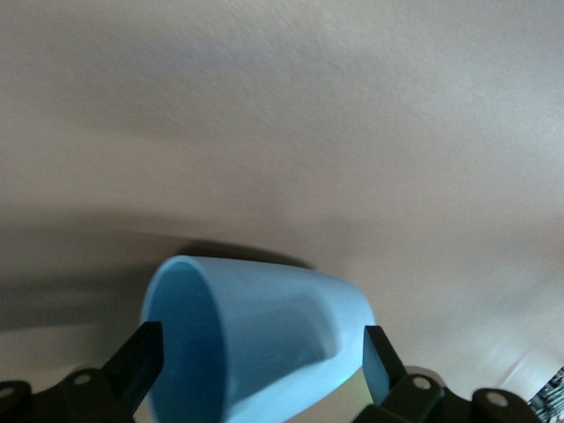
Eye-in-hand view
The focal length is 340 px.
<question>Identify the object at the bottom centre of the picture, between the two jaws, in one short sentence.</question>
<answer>It is a light blue plastic cup.</answer>
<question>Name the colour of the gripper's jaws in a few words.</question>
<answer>Black</answer>
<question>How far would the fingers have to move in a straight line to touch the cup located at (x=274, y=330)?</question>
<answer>3.6 cm</answer>
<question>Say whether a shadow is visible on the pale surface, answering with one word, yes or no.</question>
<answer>Yes</answer>
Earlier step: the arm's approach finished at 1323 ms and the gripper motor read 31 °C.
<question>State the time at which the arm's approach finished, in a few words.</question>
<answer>1323 ms</answer>
